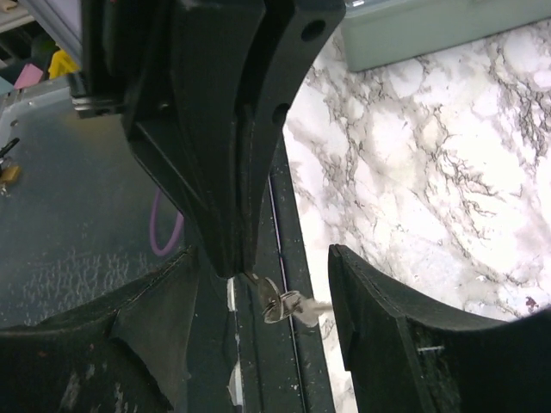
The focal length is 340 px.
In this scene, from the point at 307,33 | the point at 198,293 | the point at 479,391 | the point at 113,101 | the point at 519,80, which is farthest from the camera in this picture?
the point at 519,80

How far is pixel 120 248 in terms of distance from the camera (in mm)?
475

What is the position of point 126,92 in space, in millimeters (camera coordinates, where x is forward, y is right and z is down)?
(132, -59, -46)

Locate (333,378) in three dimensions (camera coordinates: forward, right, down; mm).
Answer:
(339, 56, 171)

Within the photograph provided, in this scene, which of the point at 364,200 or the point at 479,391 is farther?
the point at 364,200

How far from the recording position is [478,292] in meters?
0.343

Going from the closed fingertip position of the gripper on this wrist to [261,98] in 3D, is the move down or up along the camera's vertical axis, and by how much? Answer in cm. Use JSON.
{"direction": "up", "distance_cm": 5.6}

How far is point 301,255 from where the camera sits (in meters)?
0.411

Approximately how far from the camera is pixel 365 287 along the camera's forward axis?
93mm

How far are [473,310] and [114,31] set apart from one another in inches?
14.77

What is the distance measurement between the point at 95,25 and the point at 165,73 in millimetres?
25

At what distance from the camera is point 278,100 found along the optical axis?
11.8 cm

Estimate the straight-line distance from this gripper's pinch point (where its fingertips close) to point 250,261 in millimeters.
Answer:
12

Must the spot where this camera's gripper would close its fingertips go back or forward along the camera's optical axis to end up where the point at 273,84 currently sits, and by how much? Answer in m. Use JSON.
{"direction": "back", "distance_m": 0.039}

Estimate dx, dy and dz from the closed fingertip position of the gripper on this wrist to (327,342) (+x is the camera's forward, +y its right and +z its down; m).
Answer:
(0.207, 0.058, 0.122)

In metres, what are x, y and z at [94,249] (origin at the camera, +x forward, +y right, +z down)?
(0.487, -0.267, 0.058)

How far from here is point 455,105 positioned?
451 mm

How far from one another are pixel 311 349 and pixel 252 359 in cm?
6.5

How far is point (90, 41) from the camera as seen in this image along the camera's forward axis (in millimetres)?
111

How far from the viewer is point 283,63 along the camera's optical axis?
0.104 m

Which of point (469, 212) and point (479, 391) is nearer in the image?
point (479, 391)

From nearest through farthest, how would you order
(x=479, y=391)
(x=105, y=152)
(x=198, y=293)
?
(x=479, y=391) < (x=198, y=293) < (x=105, y=152)

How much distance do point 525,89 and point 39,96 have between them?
873mm

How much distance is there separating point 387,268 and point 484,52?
1.172ft

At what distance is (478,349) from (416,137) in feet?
1.459

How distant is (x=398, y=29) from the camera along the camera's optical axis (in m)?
0.448
